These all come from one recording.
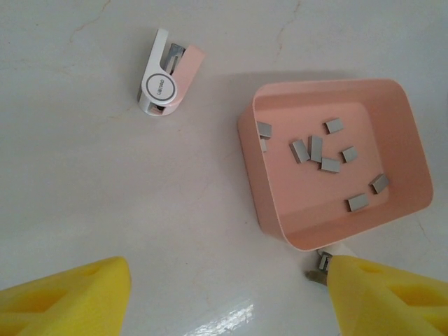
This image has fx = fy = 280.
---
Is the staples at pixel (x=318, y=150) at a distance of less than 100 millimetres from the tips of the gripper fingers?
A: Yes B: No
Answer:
B
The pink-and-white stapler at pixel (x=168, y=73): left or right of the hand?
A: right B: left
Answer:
B
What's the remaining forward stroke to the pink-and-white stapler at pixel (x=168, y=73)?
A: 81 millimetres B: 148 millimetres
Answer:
B
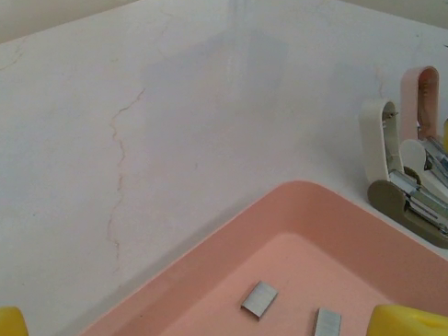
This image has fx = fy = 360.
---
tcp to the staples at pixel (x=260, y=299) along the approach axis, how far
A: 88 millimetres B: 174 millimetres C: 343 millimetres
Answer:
A
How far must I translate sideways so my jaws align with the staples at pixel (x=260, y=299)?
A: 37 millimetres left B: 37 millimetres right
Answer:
B
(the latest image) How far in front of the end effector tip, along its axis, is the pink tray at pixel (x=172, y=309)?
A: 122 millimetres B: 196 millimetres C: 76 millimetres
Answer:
C
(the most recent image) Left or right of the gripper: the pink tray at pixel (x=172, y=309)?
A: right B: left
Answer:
B
